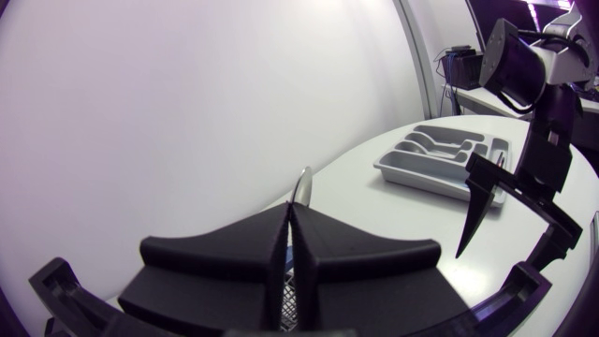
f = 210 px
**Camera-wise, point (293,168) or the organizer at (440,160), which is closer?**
The organizer at (440,160) is in front.

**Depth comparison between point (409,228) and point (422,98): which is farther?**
Point (422,98) sits farther back.

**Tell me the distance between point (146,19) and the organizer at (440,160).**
About 84.8 cm.

